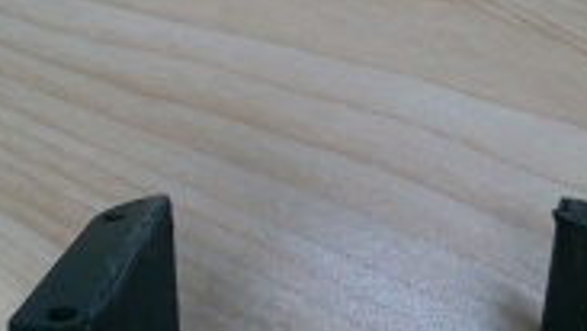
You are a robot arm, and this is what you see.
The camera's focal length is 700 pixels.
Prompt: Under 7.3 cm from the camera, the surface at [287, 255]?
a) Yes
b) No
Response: b

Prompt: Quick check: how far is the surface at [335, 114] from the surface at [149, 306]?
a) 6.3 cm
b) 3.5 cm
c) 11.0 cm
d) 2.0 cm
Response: a

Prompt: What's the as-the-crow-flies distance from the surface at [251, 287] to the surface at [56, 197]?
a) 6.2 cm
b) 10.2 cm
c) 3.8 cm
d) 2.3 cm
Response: c

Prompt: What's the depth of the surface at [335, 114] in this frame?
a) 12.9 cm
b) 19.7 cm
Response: a

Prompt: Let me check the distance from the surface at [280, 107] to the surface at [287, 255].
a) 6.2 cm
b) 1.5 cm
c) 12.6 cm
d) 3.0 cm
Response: d

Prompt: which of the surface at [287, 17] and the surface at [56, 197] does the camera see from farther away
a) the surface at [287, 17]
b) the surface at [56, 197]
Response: a

